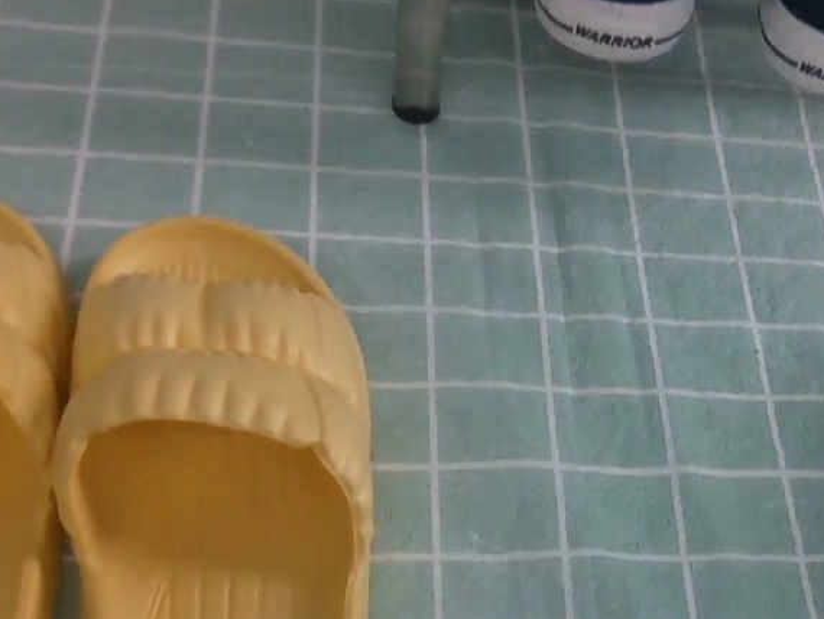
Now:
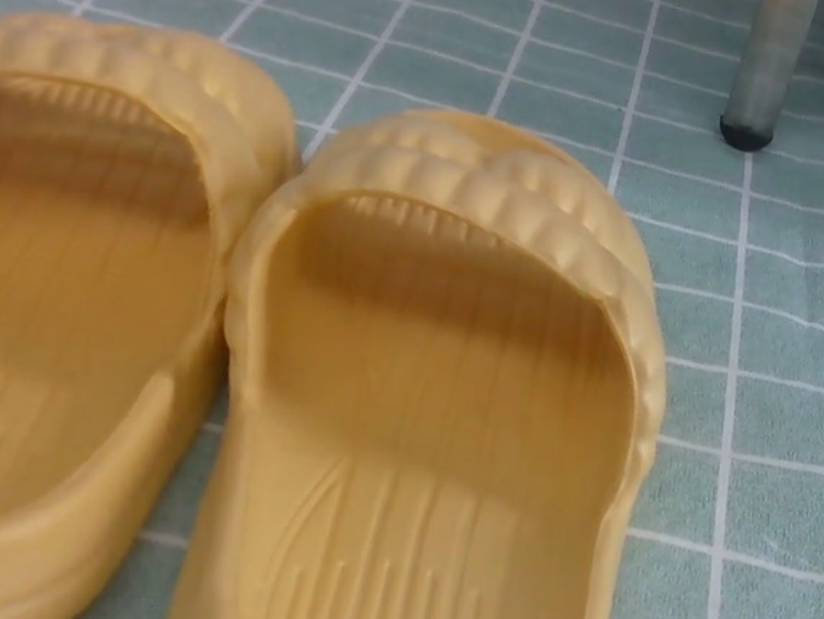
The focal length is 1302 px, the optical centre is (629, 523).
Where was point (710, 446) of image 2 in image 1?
[422, 463]
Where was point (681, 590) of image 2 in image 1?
[415, 596]
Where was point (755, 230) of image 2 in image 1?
[436, 222]
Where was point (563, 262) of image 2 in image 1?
[277, 429]
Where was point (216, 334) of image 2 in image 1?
[54, 517]
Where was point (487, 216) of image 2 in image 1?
[216, 413]
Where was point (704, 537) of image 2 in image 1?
[426, 546]
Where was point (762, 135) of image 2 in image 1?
[430, 109]
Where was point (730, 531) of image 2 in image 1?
[444, 536]
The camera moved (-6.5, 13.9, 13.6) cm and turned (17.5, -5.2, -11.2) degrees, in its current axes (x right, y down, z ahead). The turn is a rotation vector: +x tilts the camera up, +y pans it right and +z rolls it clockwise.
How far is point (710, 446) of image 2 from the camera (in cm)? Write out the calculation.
In image 1: (422, 463)
Lens distortion: small
With the camera's turn undone = (422, 463) rotated by (-17.5, 5.2, 11.2) degrees = (514, 836)
Shift in y = 836 - 446 = 390 px
Pixels from centre = 836 - 523 = 313 px
Depth = (focal length * move down - pixels from centre * move ahead) / shift = (1302 * 13.9 - 313 * 13.6) / 390 = (18097.8 - 4256.8) / 390 = 13841 / 390 = 35.5 cm
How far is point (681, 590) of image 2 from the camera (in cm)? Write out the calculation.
In image 1: (415, 596)
Lens distortion: small
With the camera's turn undone = (415, 596) rotated by (-17.5, 5.2, 11.2) degrees = (475, 974)
Shift in y = 974 - 590 = 384 px
Pixels from centre = 974 - 523 = 451 px
Depth = (focal length * move down - pixels from centre * move ahead) / shift = (1302 * 13.9 - 451 * 13.6) / 384 = (18097.8 - 6133.6) / 384 = 11964.2 / 384 = 31.2 cm
